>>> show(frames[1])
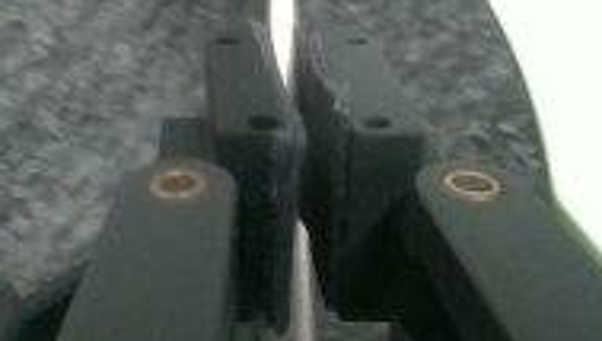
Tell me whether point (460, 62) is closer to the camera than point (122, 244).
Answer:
no
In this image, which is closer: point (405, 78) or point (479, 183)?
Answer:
point (479, 183)
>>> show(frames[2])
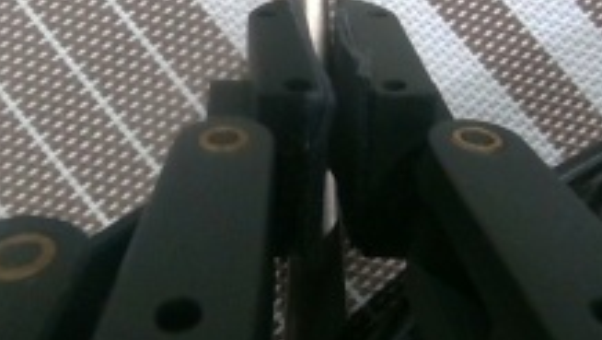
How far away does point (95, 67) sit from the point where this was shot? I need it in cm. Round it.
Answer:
roughly 10 cm
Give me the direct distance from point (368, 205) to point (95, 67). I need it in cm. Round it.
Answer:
roughly 5 cm
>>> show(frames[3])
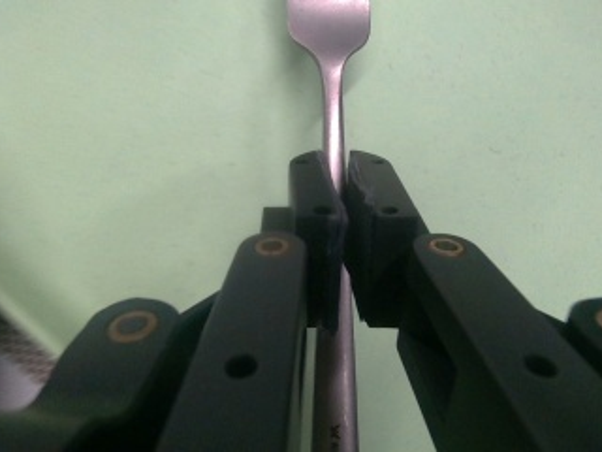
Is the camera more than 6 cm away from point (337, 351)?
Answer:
yes
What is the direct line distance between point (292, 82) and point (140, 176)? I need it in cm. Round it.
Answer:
roughly 5 cm
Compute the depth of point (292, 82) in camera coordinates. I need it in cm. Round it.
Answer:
roughly 13 cm
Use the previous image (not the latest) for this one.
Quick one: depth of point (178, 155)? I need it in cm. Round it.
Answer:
roughly 7 cm
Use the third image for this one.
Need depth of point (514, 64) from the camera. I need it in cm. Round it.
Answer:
roughly 14 cm
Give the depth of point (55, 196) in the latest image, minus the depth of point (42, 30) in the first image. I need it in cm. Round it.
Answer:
-3 cm
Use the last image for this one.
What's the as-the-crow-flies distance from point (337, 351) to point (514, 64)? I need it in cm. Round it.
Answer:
roughly 12 cm
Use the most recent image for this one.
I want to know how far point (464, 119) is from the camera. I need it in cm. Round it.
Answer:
roughly 14 cm
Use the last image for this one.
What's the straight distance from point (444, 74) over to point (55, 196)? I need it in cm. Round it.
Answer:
roughly 13 cm
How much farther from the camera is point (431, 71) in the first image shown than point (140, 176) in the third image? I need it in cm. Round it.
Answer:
4 cm
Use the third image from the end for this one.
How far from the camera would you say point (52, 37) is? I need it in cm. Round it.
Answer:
roughly 14 cm
